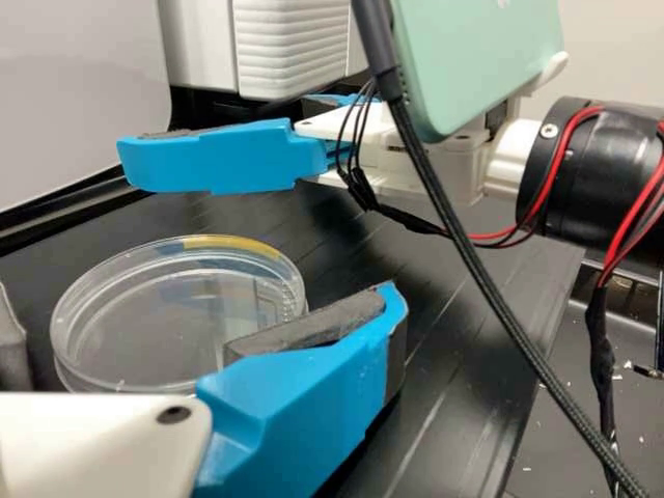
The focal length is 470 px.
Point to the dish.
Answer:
(145, 322)

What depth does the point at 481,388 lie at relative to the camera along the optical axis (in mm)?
186

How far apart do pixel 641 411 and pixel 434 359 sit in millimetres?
256

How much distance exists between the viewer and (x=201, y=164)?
253 mm

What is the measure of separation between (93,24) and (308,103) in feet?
0.507

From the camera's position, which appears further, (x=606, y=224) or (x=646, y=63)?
(x=646, y=63)

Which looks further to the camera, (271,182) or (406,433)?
(271,182)

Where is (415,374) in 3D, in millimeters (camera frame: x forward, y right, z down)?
(191, 36, 52)

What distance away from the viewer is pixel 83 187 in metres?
0.329

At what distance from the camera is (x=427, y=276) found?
0.251 m

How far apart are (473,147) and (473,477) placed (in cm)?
12.6

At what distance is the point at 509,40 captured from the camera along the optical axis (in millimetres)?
180

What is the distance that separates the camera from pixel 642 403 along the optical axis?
358 mm

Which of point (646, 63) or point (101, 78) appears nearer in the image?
point (101, 78)

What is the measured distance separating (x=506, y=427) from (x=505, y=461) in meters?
0.014

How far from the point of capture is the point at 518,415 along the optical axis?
0.575 feet

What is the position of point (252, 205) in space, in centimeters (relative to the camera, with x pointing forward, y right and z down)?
(32.0, -5.2, -2.9)

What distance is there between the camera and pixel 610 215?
17.0 centimetres
